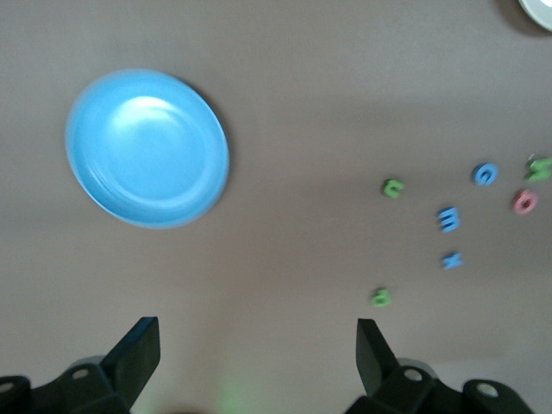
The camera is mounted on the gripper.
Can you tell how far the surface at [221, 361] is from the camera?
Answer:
The camera is 23.2 in from the surface at [221, 361].
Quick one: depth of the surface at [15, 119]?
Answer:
It's about 16.6 in away.
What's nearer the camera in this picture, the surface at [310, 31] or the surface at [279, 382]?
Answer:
The surface at [310, 31] is closest.
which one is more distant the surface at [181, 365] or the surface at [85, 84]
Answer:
The surface at [181, 365] is further.
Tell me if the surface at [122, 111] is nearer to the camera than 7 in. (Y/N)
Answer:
N
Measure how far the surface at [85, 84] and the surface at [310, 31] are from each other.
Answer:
About 11.3 in apart.
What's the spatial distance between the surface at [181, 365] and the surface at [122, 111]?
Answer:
Roughly 17.0 in.
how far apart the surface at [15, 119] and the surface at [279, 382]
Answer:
roughly 23.0 in
